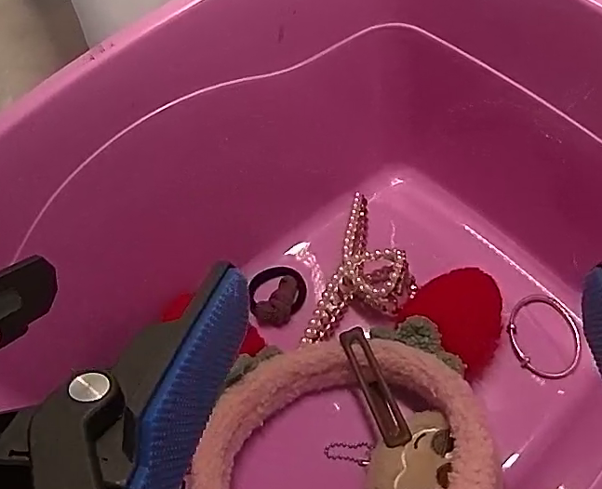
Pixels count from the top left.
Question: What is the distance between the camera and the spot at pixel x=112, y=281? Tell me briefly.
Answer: About 30.0 cm from the camera.

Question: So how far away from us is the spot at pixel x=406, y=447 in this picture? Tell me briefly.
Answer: 26.7 cm.

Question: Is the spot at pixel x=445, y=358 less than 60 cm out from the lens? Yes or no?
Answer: yes

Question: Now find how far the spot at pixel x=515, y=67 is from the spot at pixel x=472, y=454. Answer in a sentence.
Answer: It comes to 18.2 cm.

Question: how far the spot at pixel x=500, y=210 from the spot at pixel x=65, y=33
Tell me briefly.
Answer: Somewhere around 37.5 cm.

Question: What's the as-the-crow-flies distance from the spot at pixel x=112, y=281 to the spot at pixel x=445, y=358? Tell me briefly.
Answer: Approximately 17.7 cm.

